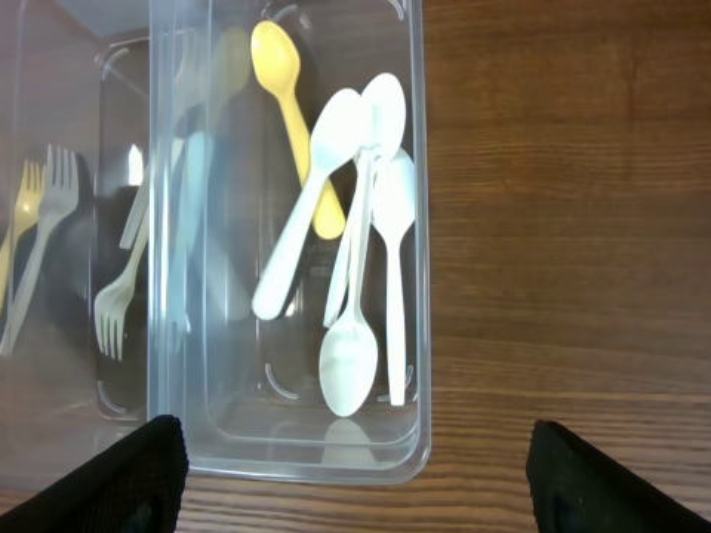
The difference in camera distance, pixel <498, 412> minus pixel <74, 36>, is -0.05 m.
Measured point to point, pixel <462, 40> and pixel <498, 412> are 0.24 m apart.
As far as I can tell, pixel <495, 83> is 0.31 m from the camera.
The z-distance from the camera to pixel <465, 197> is 0.31 m.
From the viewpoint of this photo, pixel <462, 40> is 0.32 m away.
